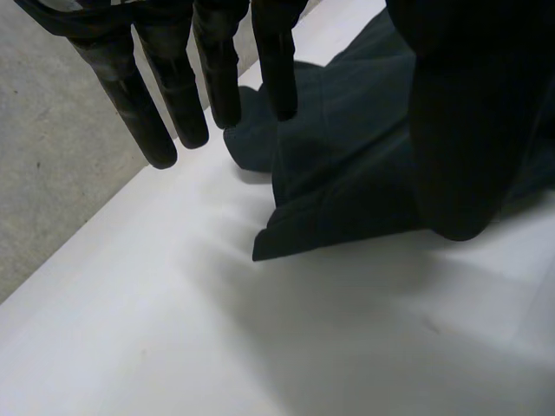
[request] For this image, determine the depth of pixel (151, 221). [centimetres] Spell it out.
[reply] Forty-three centimetres.
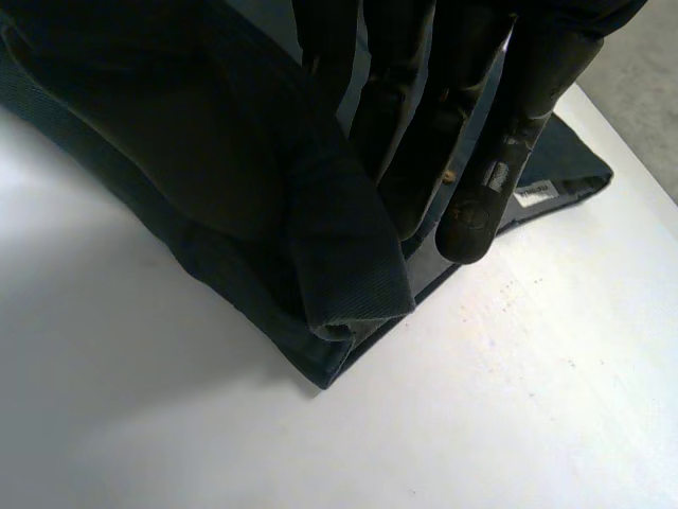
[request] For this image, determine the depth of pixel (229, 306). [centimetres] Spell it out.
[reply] Fourteen centimetres.
